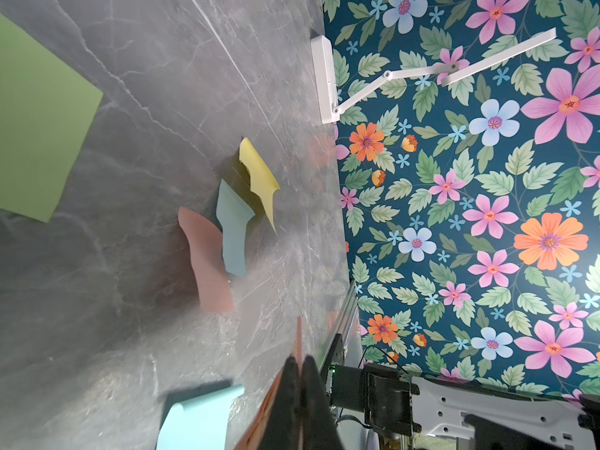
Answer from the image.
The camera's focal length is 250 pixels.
[request] What's the z-distance of the surface at (495, 241) from the camera?
[reply] 602mm
[request] How do the surface at (500, 331) and the surface at (68, 270) compare, which is closer to the camera?
[reply] the surface at (68, 270)
[request] Work out whether the surface at (258, 315) or the surface at (103, 46) is the more distant one.
[reply] the surface at (258, 315)
[request] Is distance camera to the surface at (14, 228) smaller than 80mm?
[reply] no
[request] what is distance of the surface at (142, 158) to the camera
[reply] 165mm
